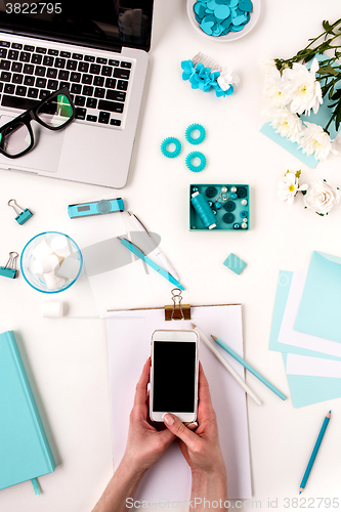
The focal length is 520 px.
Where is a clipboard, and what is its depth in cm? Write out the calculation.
Location: (219, 382)
Endpoints: (160, 306), (229, 497)
Span in the image = √((229 - 160)² + (497 - 306)²) = 203 px
Real span ≈ 31.8 cm
Distance = focal length × real span / span in the image = 520 × 31.8 / 203 = 81.5 cm
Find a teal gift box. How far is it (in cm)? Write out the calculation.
Location: (219, 207)
Endpoints: (189, 207), (249, 207)
Span in the image = 249 - 189 = 60 px
Real span ≈ 9.4 cm
Distance = focal length × real span / span in the image = 520 × 9.4 / 60 = 81.5 cm
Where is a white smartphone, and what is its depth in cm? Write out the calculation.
Location: (174, 375)
Endpoints: (173, 413), (175, 331)
Span in the image = √((175 - 173)² + (413 - 331)²) = 82 px
Real span ≈ 12.1 cm
Distance = focal length × real span / span in the image = 520 × 12.1 / 82 = 76.7 cm
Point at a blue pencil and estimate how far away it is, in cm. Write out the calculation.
Location: (314, 452)
Endpoints: (300, 493), (330, 411)
Span in the image = √((330 - 300)² + (493 - 411)²) = 87 px
Real span ≈ 13.5 cm
Distance = focal length × real span / span in the image = 520 × 13.5 / 87 = 80.7 cm
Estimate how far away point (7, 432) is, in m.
0.790
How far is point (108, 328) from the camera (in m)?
0.812
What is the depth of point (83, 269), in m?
0.822
